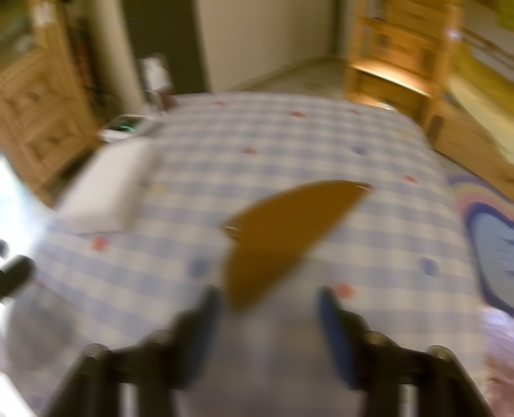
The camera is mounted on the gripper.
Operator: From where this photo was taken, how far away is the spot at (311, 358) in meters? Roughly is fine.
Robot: about 0.11 m
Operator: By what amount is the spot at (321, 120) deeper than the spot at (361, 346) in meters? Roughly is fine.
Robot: about 0.20 m
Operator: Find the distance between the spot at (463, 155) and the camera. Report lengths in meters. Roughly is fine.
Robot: about 0.81 m
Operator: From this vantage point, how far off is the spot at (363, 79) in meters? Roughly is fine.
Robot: about 1.09 m
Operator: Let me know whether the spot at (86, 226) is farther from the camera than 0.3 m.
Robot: nope
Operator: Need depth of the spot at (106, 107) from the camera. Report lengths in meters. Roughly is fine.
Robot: about 1.03 m
